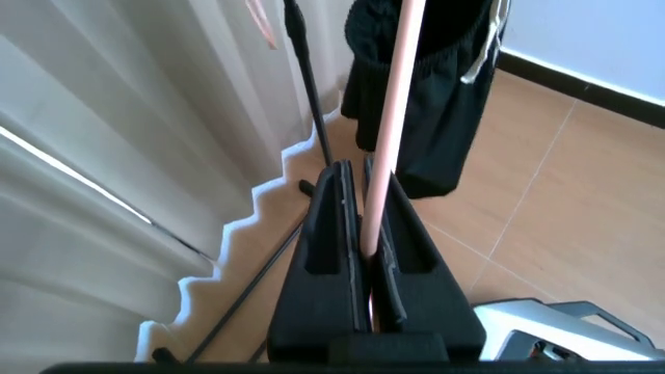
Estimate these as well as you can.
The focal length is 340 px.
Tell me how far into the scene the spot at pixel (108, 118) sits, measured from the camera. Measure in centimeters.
Its depth is about 64.7cm.
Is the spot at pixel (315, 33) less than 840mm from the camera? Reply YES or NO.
NO.
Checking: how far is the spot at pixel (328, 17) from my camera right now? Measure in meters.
I'd estimate 1.065m.
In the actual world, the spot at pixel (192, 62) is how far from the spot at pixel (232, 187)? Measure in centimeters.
Roughly 47.6cm in a straight line.
